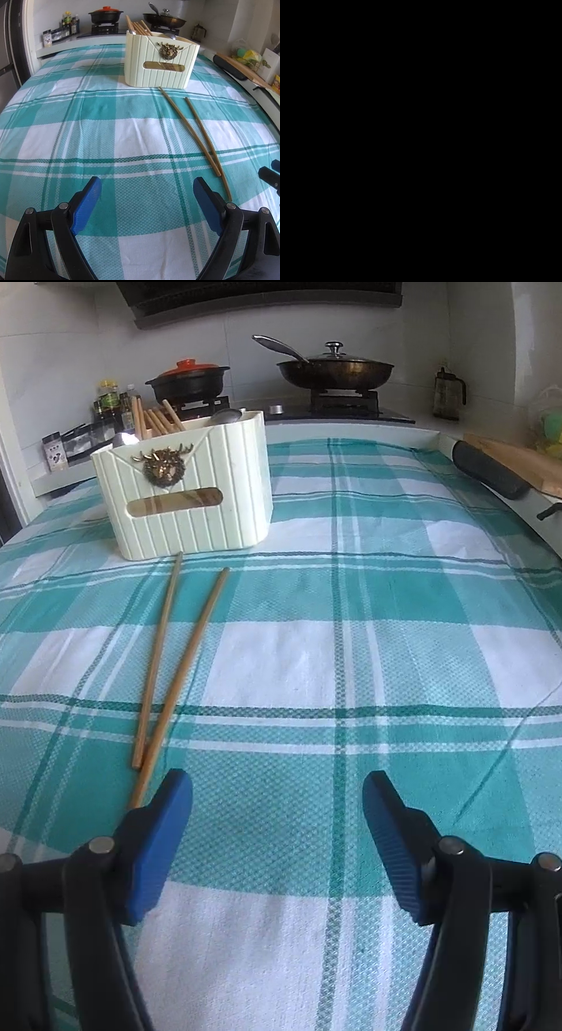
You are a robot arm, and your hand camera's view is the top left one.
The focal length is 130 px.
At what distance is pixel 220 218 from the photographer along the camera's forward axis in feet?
0.192

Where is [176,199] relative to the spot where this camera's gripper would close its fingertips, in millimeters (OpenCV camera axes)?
(37, 33, 14)

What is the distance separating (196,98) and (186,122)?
0.109m

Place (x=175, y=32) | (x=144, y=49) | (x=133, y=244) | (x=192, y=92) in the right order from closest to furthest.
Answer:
(x=133, y=244) < (x=144, y=49) < (x=192, y=92) < (x=175, y=32)

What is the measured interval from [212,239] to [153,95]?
27.6 centimetres

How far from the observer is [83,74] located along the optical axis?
32.6 cm

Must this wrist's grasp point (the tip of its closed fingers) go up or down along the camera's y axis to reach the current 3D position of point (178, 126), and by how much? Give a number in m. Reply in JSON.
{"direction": "up", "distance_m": 0.060}

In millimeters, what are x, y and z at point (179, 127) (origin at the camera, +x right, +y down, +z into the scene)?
(68, -23, 223)

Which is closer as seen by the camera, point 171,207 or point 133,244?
point 133,244

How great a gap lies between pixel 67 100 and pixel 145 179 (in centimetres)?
22.7

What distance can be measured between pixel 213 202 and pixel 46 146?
22.4 cm

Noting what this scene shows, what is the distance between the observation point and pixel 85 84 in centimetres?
28.7

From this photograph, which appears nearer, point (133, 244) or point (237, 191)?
point (133, 244)

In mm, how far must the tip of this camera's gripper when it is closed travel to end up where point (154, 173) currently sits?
36

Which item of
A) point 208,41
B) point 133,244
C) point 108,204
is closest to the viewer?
point 133,244

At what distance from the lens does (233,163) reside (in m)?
0.183

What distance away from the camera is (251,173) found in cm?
17.1

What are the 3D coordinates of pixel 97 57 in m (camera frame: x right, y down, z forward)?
(-0.170, -0.323, 0.430)

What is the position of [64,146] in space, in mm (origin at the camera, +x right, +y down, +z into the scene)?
(-113, 9, 176)

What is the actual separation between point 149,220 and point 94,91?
267 millimetres

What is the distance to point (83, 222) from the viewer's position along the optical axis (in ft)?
0.231

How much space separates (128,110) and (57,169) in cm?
15.4

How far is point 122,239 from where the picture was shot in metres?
0.110

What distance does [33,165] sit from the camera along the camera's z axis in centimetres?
15.0

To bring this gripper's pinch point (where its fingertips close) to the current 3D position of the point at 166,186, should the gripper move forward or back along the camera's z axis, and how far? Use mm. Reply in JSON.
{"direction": "forward", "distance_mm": 23}

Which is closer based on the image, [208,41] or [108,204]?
[108,204]

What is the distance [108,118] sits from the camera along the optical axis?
218 mm
